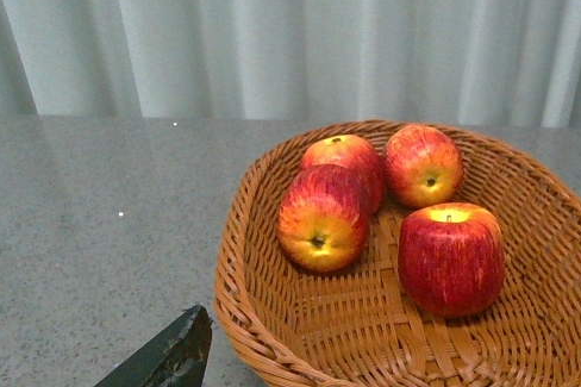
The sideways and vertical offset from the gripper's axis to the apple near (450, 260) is 4.3 centimetres right and 8.8 centimetres down.
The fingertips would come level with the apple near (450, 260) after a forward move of 14.1 centimetres.
